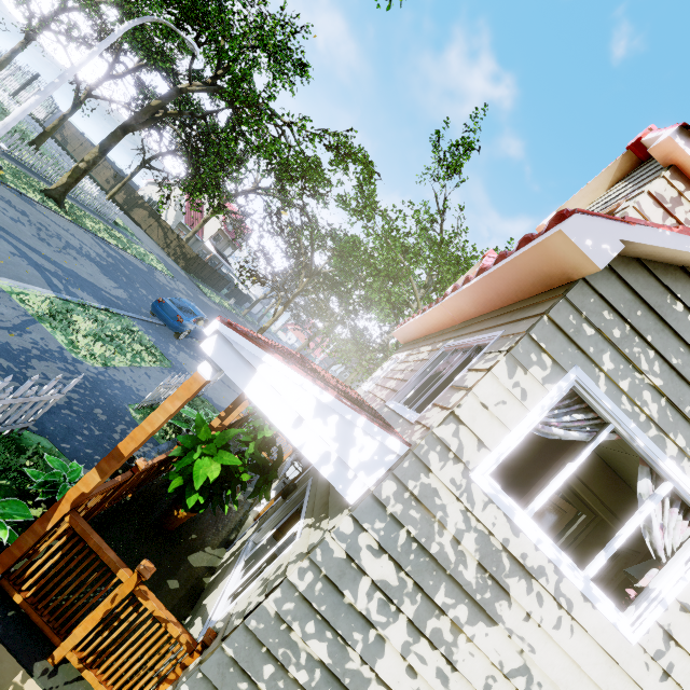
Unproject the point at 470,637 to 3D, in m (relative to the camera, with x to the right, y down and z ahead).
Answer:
(1.07, 2.49, 2.93)

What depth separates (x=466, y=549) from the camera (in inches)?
118

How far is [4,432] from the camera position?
4.84 metres

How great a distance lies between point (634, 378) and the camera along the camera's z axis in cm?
315

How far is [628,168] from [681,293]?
3.09m

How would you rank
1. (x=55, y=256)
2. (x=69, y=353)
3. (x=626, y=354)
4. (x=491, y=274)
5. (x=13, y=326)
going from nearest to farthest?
1. (x=626, y=354)
2. (x=491, y=274)
3. (x=13, y=326)
4. (x=69, y=353)
5. (x=55, y=256)

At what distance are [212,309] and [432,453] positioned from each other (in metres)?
31.1

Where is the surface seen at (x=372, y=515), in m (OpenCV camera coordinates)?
(0.24, 1.48, 2.98)

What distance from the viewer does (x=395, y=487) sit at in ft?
9.87

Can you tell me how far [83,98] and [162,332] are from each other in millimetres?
17865

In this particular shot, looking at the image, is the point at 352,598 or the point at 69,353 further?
the point at 69,353

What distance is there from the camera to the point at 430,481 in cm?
302

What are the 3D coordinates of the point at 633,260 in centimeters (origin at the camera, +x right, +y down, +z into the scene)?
(269, -79, 322)

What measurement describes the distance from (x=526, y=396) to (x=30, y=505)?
5947mm

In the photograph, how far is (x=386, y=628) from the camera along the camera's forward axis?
9.57 feet

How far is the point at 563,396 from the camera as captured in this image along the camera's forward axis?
10.3ft

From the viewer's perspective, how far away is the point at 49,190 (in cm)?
1608

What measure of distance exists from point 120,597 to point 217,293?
44450 millimetres

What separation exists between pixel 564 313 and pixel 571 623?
2705mm

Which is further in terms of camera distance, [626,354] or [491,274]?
[491,274]

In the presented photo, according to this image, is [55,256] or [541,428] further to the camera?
[55,256]

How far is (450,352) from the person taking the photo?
210 inches

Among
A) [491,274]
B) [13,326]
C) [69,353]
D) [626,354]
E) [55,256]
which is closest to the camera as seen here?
[626,354]
